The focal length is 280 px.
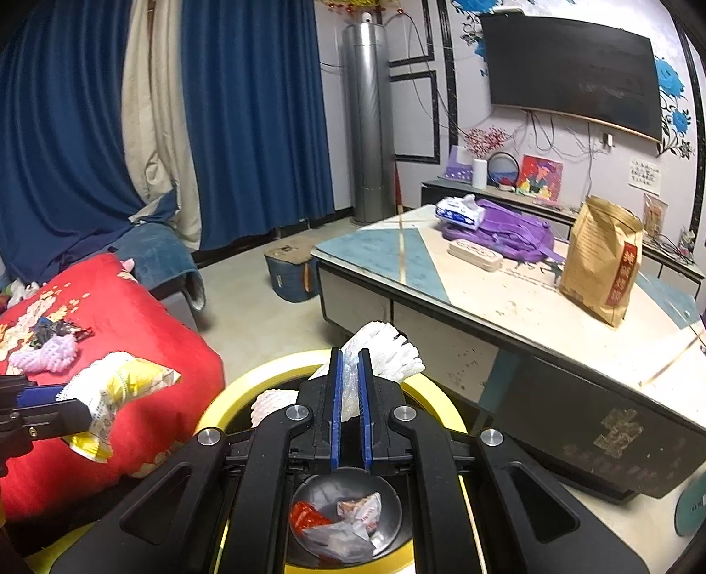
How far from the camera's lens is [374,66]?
171.8 cm

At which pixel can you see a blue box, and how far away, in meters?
(289,271), 1.309 meters

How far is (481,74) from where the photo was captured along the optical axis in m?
1.436

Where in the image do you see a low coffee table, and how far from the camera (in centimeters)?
[512, 298], 56.1 centimeters

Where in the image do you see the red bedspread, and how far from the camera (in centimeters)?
(136, 326), 28.8 centimeters

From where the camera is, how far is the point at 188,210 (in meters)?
1.635

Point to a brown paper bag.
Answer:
(600, 261)

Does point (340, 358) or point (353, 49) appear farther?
point (353, 49)

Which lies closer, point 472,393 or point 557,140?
point 472,393

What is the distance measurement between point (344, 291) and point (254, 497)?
785 mm

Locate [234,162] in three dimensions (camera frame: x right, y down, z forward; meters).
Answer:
(-0.817, -0.863, 1.702)

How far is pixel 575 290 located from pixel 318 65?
2.275 metres

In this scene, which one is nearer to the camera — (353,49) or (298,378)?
(298,378)

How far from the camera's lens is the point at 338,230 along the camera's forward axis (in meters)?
2.293

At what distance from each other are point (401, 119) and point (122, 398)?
2.492 m

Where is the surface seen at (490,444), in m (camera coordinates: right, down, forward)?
(0.038, 0.043, 0.062)

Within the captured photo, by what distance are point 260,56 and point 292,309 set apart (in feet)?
5.946

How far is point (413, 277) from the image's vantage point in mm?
675

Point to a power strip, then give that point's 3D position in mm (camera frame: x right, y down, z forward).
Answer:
(476,255), at (328, -84, 699)

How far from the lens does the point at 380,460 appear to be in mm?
62

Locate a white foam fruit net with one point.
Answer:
[389,353]

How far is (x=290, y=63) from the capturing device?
162.2cm

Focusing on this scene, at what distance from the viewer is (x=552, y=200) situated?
1389 mm
